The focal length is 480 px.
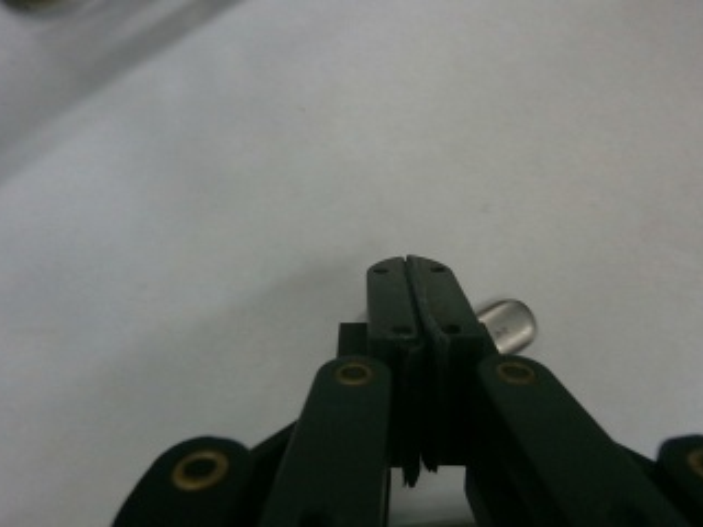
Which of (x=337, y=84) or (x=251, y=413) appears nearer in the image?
(x=251, y=413)

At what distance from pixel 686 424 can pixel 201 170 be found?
14.1 centimetres

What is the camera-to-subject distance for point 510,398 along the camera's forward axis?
0.06 m

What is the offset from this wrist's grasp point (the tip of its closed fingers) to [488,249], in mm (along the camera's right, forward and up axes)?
(23, 11, 11)

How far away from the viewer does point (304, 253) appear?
0.12 meters

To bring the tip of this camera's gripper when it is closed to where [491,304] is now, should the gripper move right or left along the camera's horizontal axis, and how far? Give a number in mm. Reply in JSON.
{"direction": "right", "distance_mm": 22}

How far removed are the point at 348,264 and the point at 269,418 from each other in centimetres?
4.0

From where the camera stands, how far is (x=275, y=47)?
12.9cm

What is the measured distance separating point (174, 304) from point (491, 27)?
0.391 feet

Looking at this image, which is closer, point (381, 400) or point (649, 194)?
point (381, 400)

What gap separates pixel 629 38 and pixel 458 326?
0.433 ft

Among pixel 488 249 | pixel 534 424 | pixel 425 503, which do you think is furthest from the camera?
pixel 488 249

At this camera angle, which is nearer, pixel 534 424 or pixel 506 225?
pixel 534 424

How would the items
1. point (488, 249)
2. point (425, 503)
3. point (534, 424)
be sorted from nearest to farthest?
1. point (534, 424)
2. point (425, 503)
3. point (488, 249)

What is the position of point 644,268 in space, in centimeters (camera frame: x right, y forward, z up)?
(8.2, 13.0, -0.2)

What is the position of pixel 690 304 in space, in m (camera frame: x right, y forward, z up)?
(0.095, 0.130, -0.011)

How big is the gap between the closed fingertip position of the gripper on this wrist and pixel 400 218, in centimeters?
2.1

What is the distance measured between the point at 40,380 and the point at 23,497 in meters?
0.02

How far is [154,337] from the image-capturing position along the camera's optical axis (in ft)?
0.35

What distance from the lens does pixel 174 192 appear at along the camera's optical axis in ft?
0.38

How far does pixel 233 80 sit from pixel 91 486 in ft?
0.33

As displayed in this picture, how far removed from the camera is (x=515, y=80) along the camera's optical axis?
0.14 meters

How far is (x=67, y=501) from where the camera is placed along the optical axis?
9.7cm

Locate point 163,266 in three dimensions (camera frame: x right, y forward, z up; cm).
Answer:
(-4.3, 11.1, -0.1)

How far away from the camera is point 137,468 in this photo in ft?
0.33

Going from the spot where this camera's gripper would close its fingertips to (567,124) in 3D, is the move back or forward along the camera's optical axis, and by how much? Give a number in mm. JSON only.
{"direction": "forward", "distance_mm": 24}

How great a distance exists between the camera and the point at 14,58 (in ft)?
0.38
